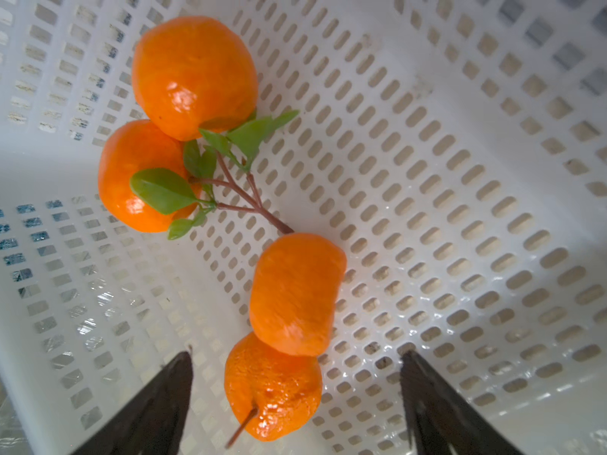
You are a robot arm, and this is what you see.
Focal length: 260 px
Q1. What distance is the white perforated basket at (x=489, y=197) from the camera at, in cm?
A1. around 12.7 cm

Q2. Range to the spot at pixel (x=530, y=397), in cm?
A2. around 12.9 cm

Q3. Distance of the spot at pixel (x=586, y=125) from camera < 20 cm?
A3. yep

Q4. Is the spot at pixel (x=208, y=35) further away from the camera than the spot at pixel (x=69, y=196)?
A4. nope

Q5. What's the distance from my viewpoint to the spot at pixel (x=381, y=288), in cm?
A5. around 15.2 cm

Q6. Distance of the spot at pixel (x=138, y=83) from the lens, in cm?
A6. around 12.1 cm

